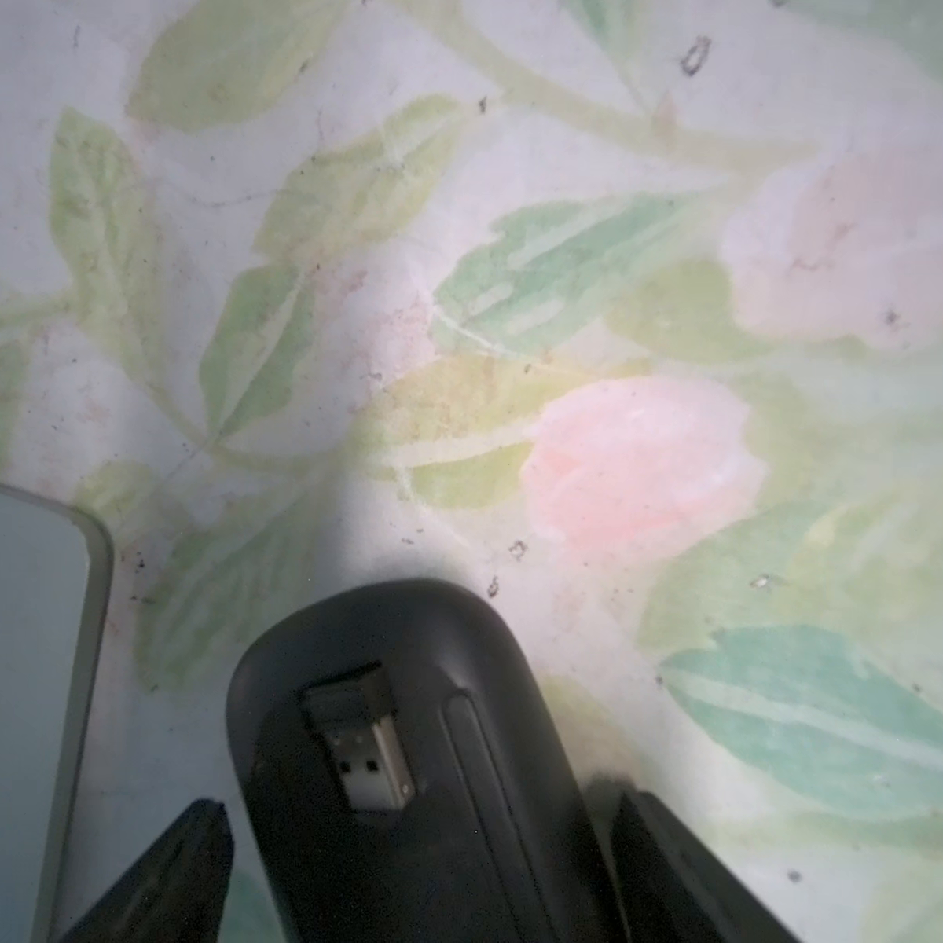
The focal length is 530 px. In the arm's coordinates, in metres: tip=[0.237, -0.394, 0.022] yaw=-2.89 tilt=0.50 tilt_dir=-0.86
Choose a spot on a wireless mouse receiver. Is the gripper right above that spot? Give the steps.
Wireless mouse receiver: pixel (364, 750)
Where the gripper would land: (423, 804)
Gap right in the image ≈ -0.004 m
Gap up in the image ≈ 0.017 m
Image right, in the arm's axes = (cos(yaw), sin(yaw)) = (cos(-2.89), sin(-2.89)) = (-0.969, -0.249)
Image up, in the arm's axes = (-sin(yaw), cos(yaw)) = (0.249, -0.969)
Move = gap right × image right + gap up × image up = -0.004 × (-0.969, -0.249) + 0.017 × (0.249, -0.969) = (0.008, -0.015) m
Goal = tip + move = (0.237, -0.394) + (0.008, -0.015) = (0.245, -0.409) m
Length of the move = √(0.008² + (-0.015)²) = 0.017 m
Lined up (within 0.02 m)? 0.017 < 0.02, so yes
